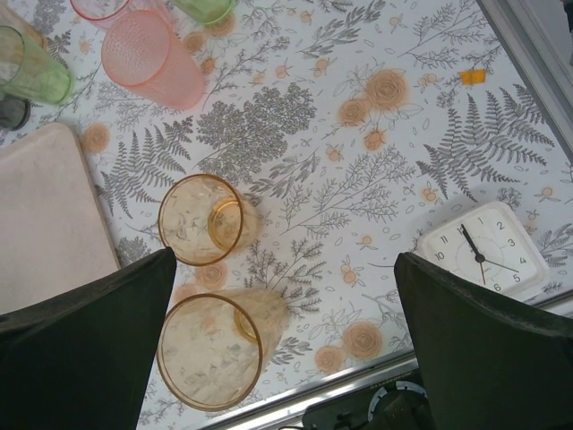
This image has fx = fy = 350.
Compute the lateral displacement of the white clock from the center of the fingertips.
17.9 cm to the right
Relative to my fingertips, how far to the side is the beige tray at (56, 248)?
29.7 cm to the left
Measured only along the gripper's pointing direction, how far away from the fingertips is the beige tray?
17.2 cm
In the direction the gripper is pointing, how far off is the white clock?
10.2 cm
